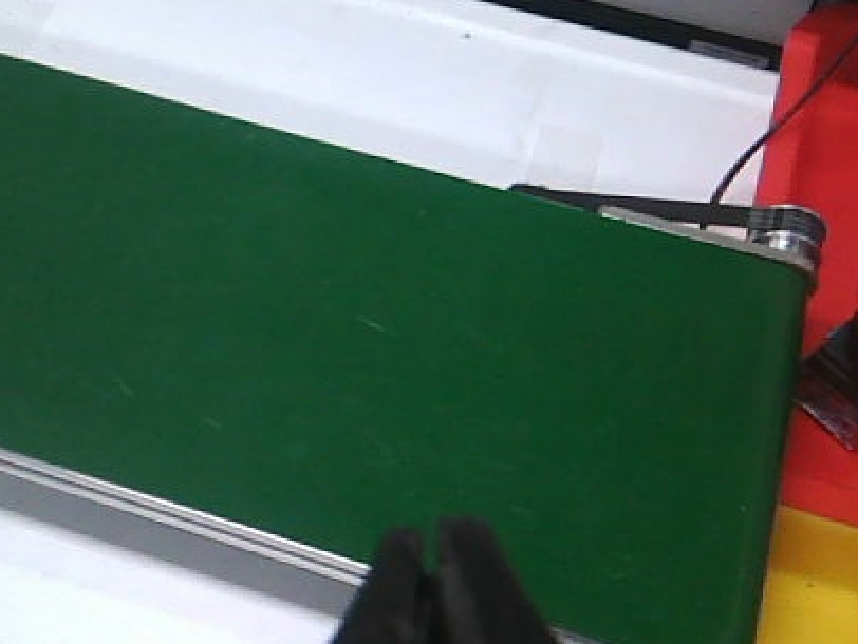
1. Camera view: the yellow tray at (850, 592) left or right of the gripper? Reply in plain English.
I'd say right.
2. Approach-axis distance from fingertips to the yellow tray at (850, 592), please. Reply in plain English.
I'd say 21.8 cm.
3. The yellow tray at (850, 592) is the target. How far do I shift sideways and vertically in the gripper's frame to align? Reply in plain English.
You'd move 14.7 cm right and 14.9 cm down.
